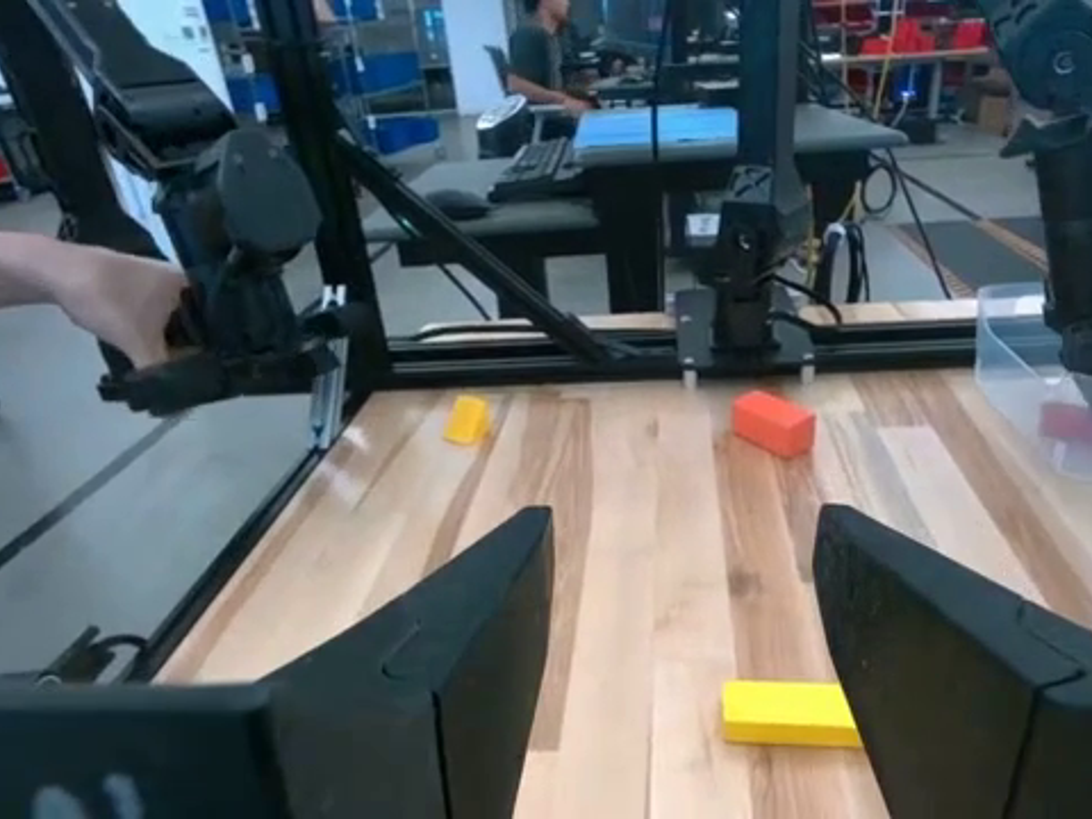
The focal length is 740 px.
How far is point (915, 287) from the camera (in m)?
3.089
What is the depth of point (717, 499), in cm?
51.8
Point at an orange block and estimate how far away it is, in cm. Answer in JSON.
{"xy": [772, 419], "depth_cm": 55.9}
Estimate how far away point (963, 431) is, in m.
0.576
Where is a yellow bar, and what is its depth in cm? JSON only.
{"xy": [776, 713], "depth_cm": 33.8}
